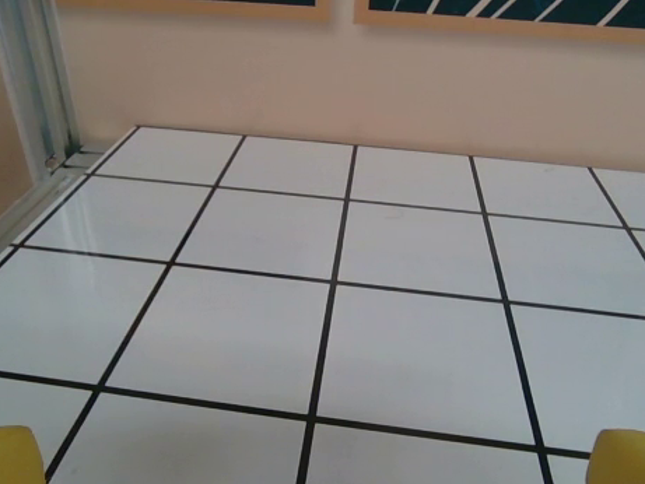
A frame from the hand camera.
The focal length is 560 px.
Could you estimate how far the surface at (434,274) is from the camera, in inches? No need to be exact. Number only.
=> 13
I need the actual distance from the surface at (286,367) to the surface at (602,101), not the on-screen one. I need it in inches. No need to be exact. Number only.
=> 14
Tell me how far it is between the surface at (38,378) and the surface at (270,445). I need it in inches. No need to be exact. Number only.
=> 5
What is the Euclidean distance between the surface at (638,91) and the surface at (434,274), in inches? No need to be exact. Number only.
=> 10
